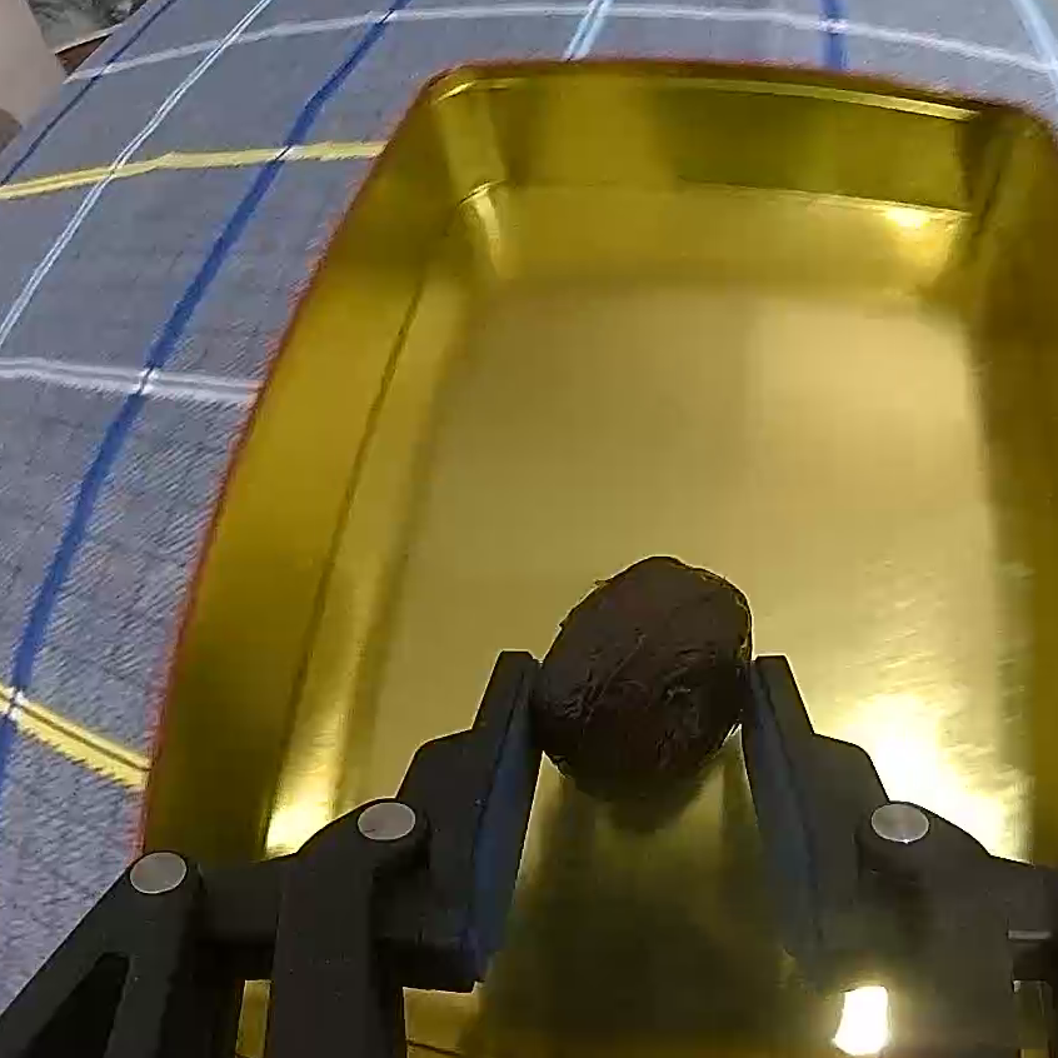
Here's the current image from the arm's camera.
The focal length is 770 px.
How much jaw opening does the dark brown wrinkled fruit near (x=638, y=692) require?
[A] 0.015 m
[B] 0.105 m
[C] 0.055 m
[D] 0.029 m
D
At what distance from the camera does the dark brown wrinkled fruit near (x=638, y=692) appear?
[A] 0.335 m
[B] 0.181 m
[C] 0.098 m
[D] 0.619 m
C
